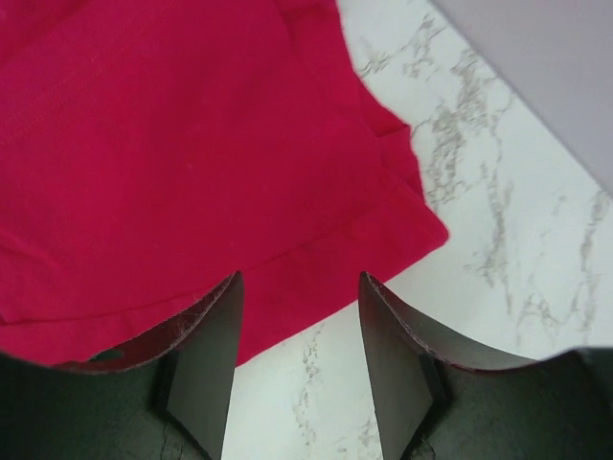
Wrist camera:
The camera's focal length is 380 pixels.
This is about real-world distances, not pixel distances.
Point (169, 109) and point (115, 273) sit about 9.0 cm from each other.
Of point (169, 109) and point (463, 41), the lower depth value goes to point (169, 109).
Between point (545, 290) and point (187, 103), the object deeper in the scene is point (545, 290).
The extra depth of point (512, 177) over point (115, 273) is 8.2 cm.
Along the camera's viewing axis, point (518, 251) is 28.5 cm out.
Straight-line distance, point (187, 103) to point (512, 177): 23.3 cm.
